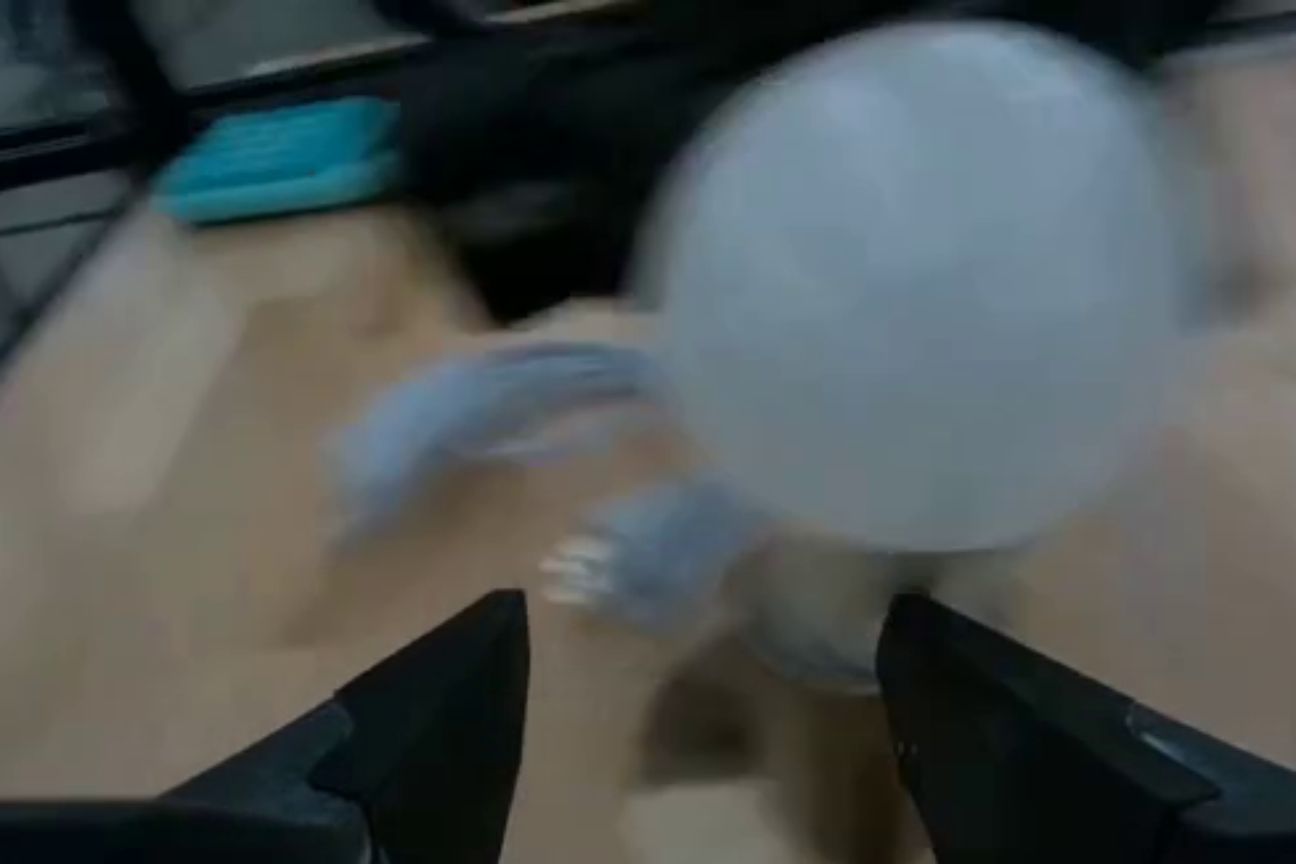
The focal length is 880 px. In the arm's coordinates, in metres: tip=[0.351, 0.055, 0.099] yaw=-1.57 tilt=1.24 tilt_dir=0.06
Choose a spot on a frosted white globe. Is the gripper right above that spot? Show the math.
Frosted white globe: pixel (920, 269)
Going straight down, the gripper lands at: (702, 632)
Offset right in the picture: about 0.026 m
Offset up in the picture: about 0.004 m
Picture right, in the arm's axes = (cos(yaw), sin(yaw)) = (cos(-1.57), sin(-1.57)) = (0.001, -1.000)
Picture up, in the arm's axes = (-sin(yaw), cos(yaw)) = (1.000, 0.001)
Move = offset right * picture right + offset up * picture up = 0.026 * (0.001, -1.000) + 0.004 * (1.000, 0.001) = (0.004, -0.026) m
Target = tip + move = (0.351, 0.055) + (0.004, -0.026) = (0.355, 0.029) m
Distance to move = sqrt(0.004^2 + (-0.026)^2) = 0.026 m
Lined up (within 0.02 m)? 0.026 >= 0.02, so no
